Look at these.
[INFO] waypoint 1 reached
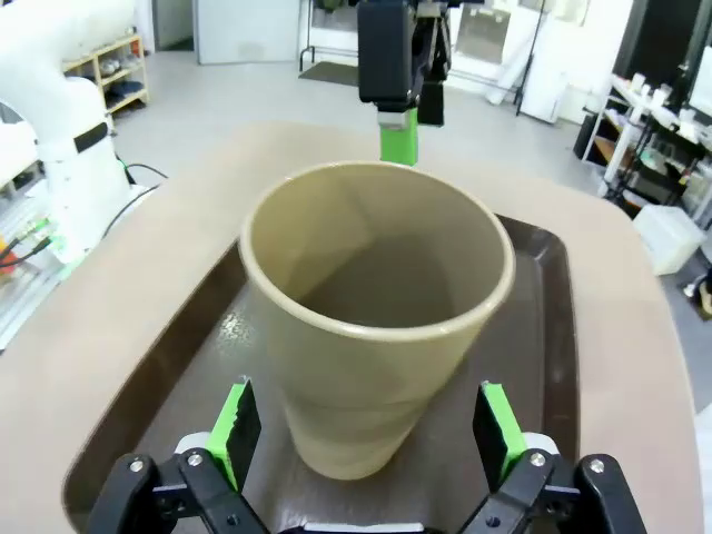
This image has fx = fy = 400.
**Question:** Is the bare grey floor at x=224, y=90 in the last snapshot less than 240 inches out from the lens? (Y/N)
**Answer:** Y

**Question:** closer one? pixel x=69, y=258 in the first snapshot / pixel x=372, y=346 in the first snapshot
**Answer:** Pixel x=372, y=346 in the first snapshot

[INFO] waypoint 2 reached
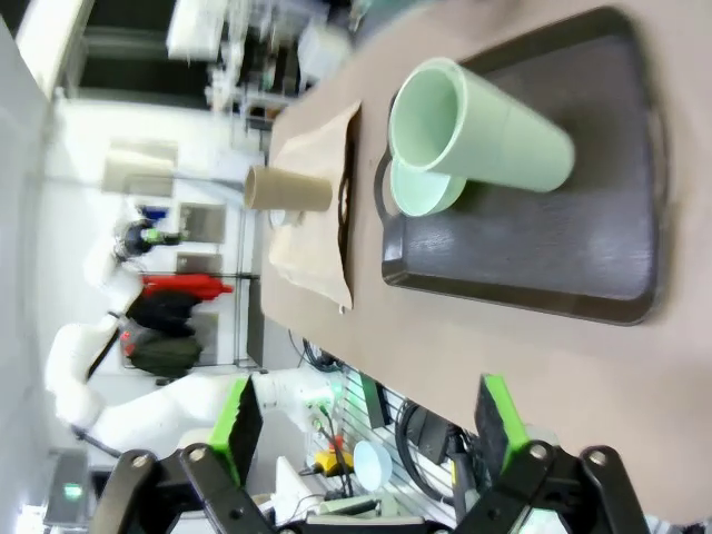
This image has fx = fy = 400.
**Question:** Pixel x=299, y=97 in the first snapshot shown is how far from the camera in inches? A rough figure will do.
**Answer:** 113 inches

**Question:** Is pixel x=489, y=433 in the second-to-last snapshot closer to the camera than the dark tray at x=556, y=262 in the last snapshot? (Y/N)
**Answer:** Y

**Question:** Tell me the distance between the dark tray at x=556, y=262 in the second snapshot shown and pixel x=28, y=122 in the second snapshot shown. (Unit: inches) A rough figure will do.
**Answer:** 158 inches

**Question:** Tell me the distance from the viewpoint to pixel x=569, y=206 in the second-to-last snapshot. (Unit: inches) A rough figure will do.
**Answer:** 19 inches

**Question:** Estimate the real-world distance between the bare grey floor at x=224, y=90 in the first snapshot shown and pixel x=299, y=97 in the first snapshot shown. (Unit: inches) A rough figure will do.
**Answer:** 26 inches

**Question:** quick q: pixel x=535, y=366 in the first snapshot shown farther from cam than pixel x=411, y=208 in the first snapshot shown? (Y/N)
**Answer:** Y

